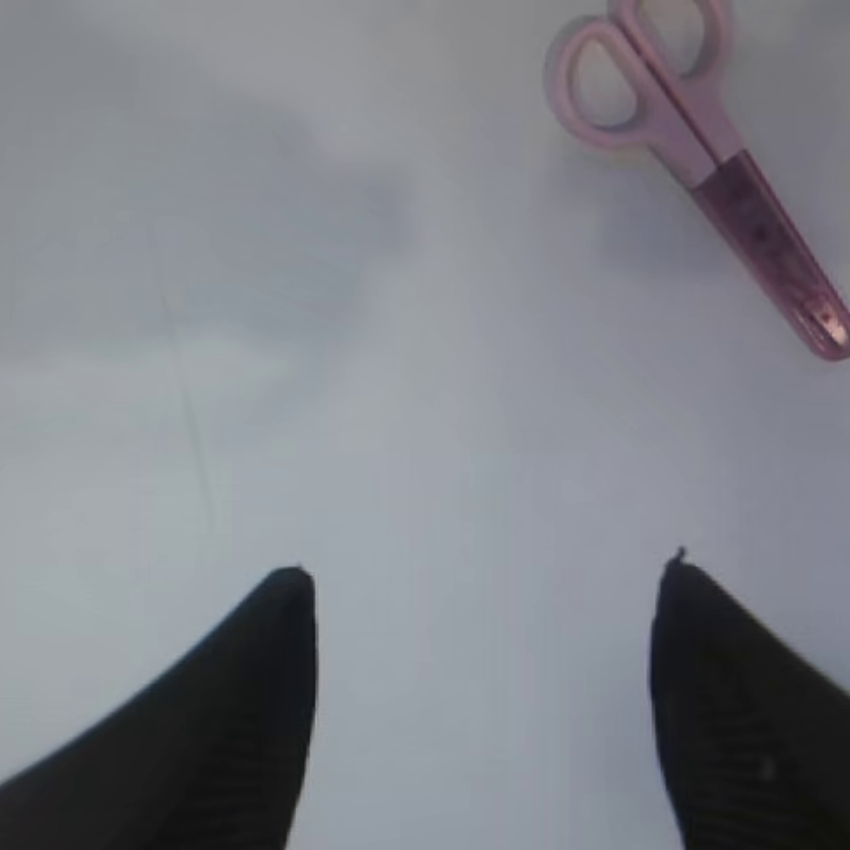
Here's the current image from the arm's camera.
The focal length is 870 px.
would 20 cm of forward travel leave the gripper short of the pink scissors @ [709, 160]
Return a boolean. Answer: False
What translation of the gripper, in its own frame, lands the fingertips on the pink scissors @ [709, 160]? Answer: You'd move 64 mm to the right, 47 mm up and 151 mm forward.
